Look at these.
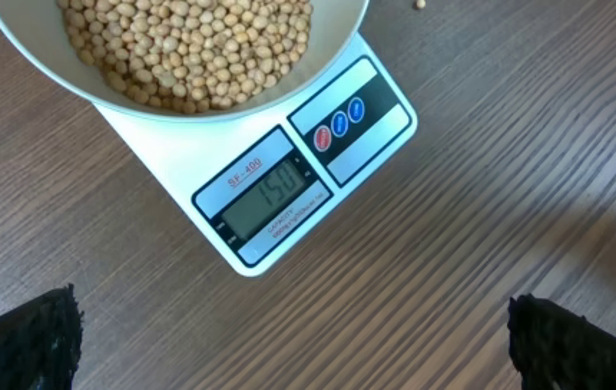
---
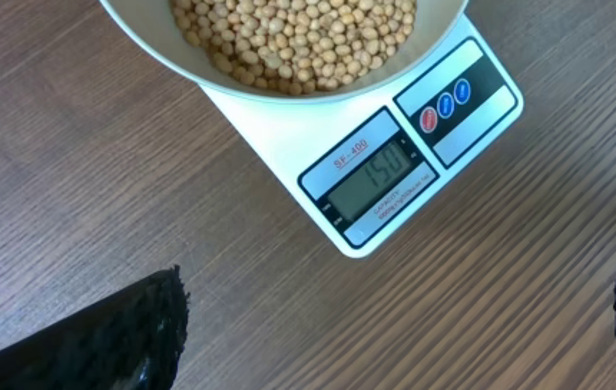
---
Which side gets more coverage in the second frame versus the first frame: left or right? left
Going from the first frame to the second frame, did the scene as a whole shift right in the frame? yes
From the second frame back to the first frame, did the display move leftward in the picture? yes
